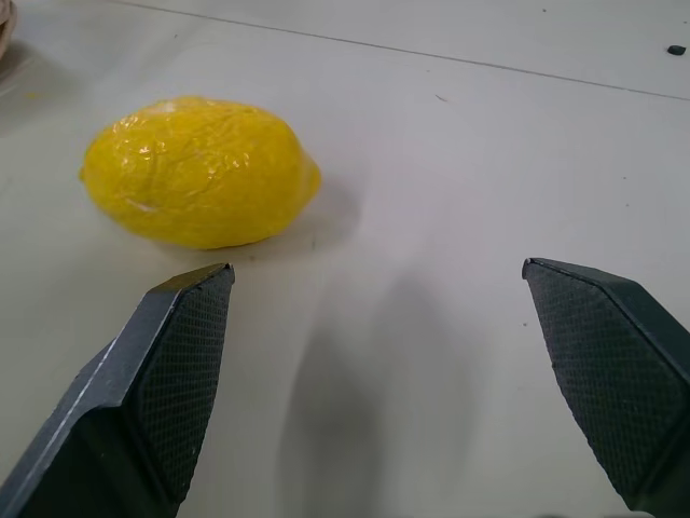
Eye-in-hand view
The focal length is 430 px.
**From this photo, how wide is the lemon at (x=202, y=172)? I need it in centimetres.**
5.1

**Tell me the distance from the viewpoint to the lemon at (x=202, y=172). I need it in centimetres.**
13.0

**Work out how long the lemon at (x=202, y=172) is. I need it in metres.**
0.078

